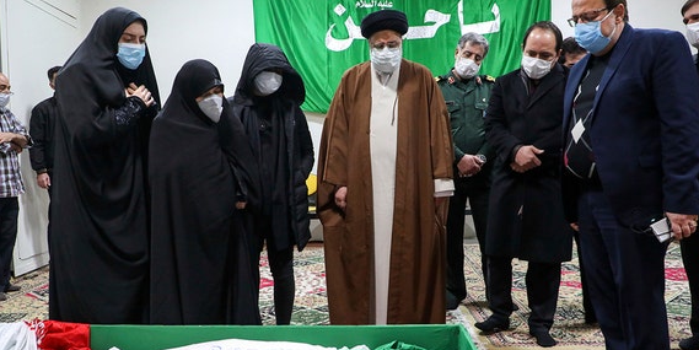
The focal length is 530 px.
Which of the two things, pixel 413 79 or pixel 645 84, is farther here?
pixel 413 79

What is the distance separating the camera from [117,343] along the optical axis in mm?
1637

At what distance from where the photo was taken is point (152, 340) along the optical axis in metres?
1.62

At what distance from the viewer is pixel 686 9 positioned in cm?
219

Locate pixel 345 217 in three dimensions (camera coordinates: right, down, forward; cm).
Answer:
(-2, 18, 226)

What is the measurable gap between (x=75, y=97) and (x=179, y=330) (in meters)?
0.88

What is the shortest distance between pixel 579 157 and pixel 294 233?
3.71 feet

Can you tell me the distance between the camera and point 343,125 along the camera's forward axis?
2283 mm

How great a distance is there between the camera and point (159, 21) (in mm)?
5377

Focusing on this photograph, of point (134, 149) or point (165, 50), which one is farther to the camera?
point (165, 50)

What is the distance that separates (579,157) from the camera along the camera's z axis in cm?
172

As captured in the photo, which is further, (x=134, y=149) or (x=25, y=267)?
(x=25, y=267)

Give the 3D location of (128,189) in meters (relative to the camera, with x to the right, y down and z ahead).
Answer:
(-0.80, 0.05, 1.94)

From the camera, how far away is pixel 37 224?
4.39m

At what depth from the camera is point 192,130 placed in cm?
190

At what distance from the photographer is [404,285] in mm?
2214

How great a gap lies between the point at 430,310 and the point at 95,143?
145cm

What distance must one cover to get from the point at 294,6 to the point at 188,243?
12.5 ft

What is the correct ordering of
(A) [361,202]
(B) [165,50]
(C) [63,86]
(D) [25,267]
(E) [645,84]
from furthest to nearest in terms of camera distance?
(B) [165,50], (D) [25,267], (A) [361,202], (C) [63,86], (E) [645,84]

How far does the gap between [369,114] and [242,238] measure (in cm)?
73

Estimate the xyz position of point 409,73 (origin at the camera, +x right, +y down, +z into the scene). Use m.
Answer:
(0.26, -0.44, 2.26)

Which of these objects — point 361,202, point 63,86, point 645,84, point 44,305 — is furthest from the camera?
point 44,305

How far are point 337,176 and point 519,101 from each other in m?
0.94
